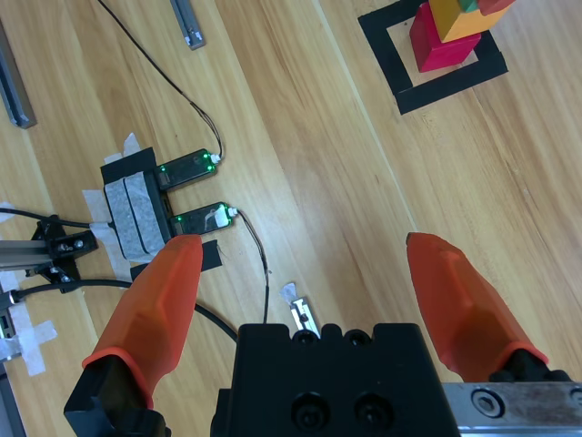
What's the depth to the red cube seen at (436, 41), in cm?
28.2 centimeters
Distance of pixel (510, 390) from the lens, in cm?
7.4 centimeters
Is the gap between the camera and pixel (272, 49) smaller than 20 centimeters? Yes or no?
no
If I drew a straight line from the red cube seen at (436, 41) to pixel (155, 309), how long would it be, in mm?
295 millimeters
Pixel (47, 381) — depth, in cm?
34.2 centimeters
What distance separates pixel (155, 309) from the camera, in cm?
9.9 centimeters
